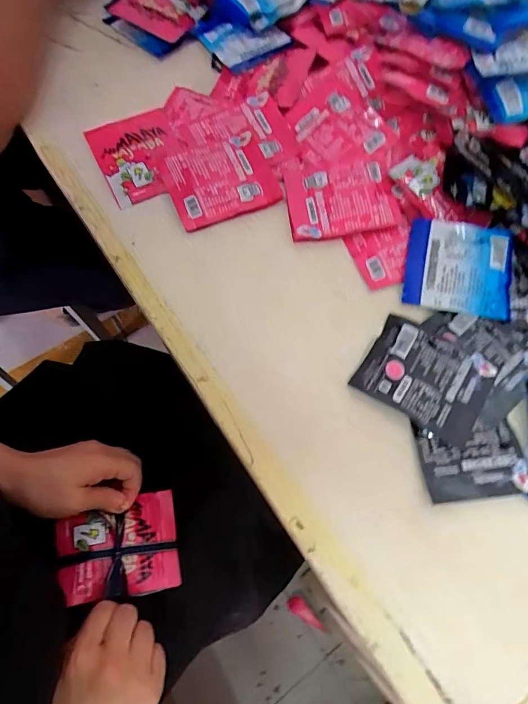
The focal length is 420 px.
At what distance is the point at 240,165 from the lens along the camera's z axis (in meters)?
0.443

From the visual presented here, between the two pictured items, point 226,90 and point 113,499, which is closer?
point 113,499

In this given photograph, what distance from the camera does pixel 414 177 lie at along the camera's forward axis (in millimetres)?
429

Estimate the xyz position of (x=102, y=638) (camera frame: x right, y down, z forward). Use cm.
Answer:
(-12.5, 22.2, 32.5)

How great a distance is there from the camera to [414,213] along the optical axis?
0.421m

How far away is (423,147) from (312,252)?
0.537 feet

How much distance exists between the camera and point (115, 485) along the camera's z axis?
41.0 cm

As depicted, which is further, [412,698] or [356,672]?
[356,672]

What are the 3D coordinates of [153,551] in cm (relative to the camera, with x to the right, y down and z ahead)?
(-10.6, 19.2, 40.3)

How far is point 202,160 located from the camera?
44.0 cm

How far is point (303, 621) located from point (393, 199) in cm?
89.8

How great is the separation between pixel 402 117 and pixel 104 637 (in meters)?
0.561

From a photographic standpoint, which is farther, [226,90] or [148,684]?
[226,90]

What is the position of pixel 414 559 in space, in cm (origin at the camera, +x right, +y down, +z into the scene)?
(11.4, 15.7, 31.8)

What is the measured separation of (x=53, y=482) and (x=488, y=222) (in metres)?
0.482

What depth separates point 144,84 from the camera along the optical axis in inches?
22.22

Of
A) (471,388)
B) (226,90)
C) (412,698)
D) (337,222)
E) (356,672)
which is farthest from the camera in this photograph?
(356,672)

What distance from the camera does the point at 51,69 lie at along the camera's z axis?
1.805ft

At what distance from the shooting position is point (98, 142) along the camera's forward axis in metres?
0.452

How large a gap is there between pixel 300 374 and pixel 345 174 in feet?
0.725

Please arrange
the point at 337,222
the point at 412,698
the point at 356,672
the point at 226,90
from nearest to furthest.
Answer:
the point at 412,698 → the point at 337,222 → the point at 226,90 → the point at 356,672

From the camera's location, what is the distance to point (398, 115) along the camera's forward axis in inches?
17.76

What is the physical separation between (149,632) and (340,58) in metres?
0.607
